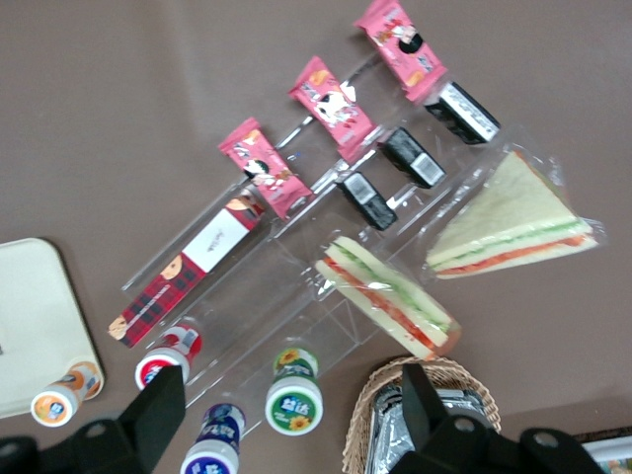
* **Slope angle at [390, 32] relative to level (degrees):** 4
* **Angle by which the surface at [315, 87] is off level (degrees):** 5
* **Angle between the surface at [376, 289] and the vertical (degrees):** 46
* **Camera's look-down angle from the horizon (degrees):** 79
